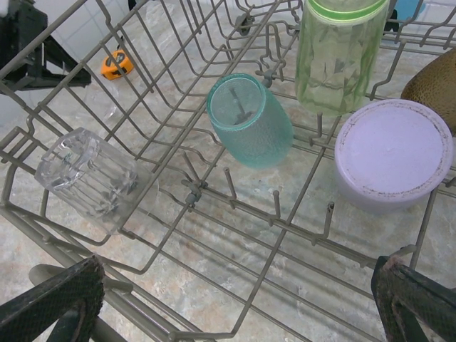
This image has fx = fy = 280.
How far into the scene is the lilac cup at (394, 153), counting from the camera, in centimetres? 15.7 centimetres
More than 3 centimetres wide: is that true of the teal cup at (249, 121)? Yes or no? Yes
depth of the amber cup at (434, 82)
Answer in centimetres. 23.0 centimetres
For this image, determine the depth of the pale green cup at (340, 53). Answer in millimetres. 229 millimetres
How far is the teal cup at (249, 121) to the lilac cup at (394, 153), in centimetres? 11.4 centimetres
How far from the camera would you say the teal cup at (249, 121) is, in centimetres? 23.5 centimetres
